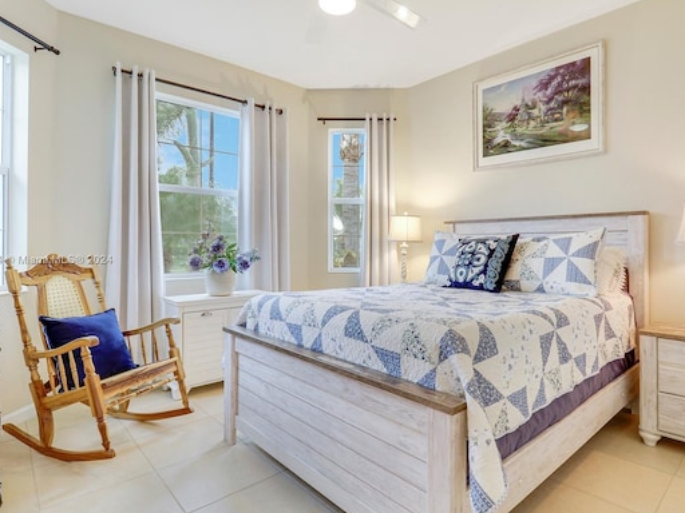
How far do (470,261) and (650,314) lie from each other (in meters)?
1.20

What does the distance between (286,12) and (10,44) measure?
1.68 meters

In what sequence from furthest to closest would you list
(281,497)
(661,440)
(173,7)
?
(173,7)
(661,440)
(281,497)

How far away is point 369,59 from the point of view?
348 centimetres

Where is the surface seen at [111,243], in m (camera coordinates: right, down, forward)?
(-1.64, -0.09, 3.01)

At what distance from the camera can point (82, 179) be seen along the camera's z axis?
9.78ft

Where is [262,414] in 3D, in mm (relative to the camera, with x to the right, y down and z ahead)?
(-392, 795, 2041)

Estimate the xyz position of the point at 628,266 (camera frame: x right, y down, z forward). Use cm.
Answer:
(186, 7, 250)

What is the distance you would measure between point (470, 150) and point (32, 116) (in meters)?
3.22

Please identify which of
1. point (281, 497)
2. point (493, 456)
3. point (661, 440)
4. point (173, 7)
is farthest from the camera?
point (173, 7)

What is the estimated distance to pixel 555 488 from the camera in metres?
1.75

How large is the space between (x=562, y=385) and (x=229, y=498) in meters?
1.50

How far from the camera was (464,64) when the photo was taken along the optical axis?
3.52 m

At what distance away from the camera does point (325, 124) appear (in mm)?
4125

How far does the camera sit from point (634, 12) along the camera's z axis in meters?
2.55

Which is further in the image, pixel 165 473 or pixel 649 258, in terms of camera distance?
pixel 649 258

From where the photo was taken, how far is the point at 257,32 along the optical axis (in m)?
3.12

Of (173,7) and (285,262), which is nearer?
(173,7)

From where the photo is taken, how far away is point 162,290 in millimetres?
3187

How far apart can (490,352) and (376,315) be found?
456 mm

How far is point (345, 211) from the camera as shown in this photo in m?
4.21

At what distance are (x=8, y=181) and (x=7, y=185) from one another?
3 cm
